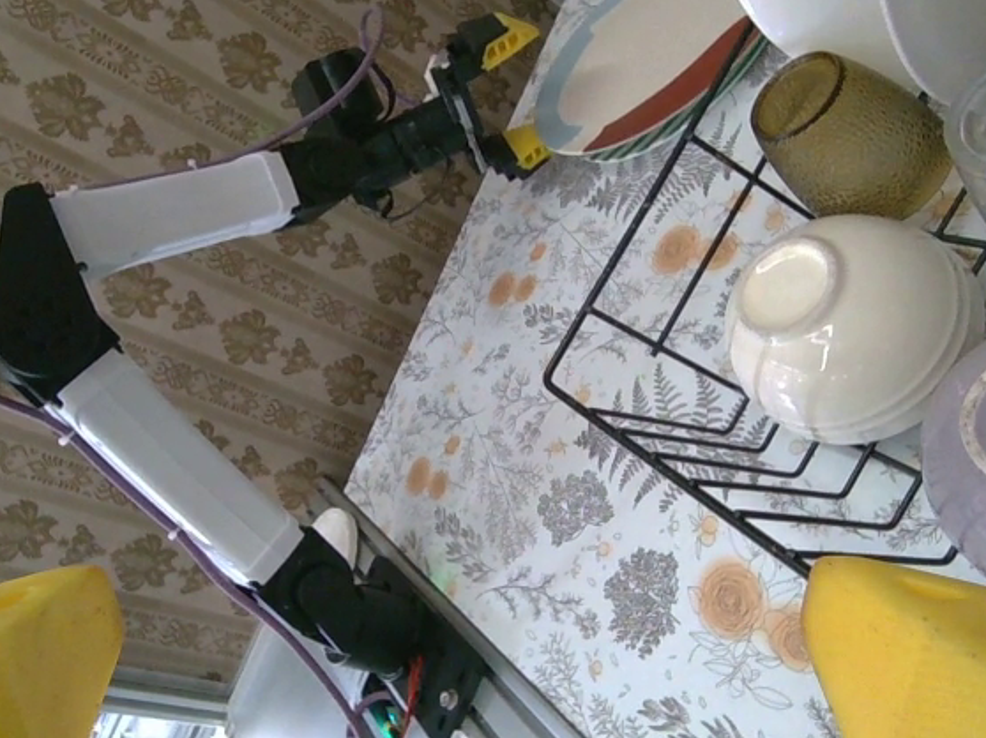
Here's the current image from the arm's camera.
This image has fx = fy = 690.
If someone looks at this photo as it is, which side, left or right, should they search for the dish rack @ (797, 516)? right
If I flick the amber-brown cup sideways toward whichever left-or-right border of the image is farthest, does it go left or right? left
